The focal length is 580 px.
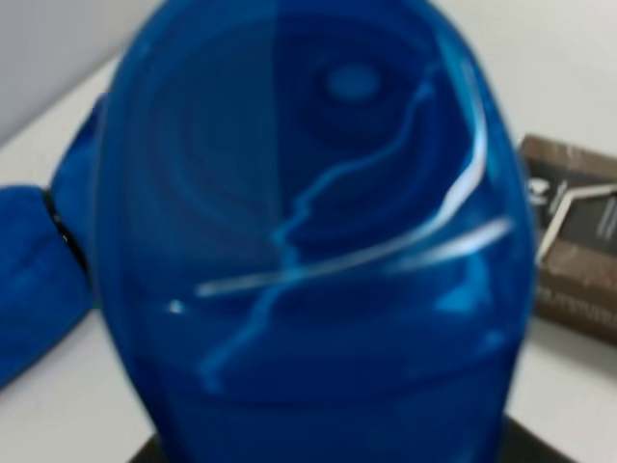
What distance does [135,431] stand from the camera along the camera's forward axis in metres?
0.25

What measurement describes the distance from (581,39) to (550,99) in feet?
0.22

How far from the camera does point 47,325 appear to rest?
0.30m

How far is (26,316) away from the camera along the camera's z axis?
302 millimetres

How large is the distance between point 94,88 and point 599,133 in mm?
353

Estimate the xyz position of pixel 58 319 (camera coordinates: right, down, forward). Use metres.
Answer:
(-0.128, 0.047, 0.303)

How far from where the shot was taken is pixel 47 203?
0.33 meters

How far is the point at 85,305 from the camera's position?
31.0 cm

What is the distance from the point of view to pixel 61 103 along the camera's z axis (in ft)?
1.47

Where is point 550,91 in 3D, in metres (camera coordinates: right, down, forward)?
(0.149, -0.084, 0.363)

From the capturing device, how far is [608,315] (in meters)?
0.25

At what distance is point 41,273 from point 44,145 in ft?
0.45

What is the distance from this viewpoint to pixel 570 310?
26.0 centimetres

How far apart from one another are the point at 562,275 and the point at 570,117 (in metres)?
0.13

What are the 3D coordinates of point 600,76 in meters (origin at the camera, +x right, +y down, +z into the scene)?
(0.179, -0.093, 0.363)

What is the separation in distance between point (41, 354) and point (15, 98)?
22.2 cm

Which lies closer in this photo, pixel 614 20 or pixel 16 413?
pixel 16 413

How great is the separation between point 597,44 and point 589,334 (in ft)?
0.72

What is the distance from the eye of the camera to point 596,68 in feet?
1.21
